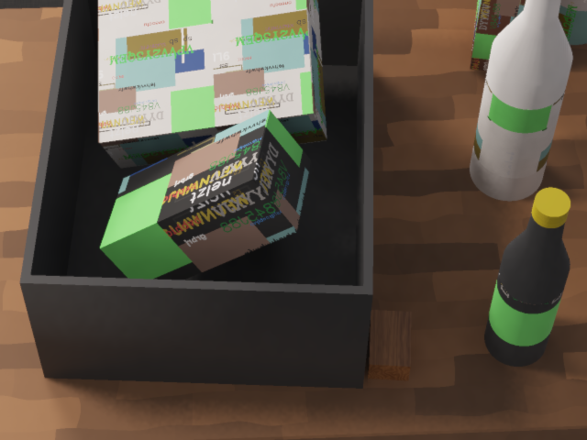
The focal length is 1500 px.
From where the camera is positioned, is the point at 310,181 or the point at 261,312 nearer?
the point at 261,312

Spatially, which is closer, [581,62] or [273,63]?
[273,63]

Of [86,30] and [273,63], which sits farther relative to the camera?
[86,30]

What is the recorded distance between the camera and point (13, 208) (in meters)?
1.53

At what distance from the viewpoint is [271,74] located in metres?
1.38

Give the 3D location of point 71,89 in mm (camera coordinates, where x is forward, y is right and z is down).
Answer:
(1468, -217, -128)

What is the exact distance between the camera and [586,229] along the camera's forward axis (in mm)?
1520

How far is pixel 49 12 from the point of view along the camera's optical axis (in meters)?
1.68

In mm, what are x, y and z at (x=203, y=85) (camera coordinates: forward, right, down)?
(1392, -84, -124)

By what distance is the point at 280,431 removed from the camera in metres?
1.39

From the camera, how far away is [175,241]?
4.371 feet

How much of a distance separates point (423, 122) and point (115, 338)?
438 mm

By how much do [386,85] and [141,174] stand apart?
340 millimetres

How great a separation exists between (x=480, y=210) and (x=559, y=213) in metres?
0.28

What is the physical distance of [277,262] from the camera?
148.9 cm

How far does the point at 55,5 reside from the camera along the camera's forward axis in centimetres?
260.3

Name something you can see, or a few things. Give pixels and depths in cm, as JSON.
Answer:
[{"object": "box", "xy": [209, 203], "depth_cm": 129.6}]

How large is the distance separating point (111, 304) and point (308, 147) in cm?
35.3
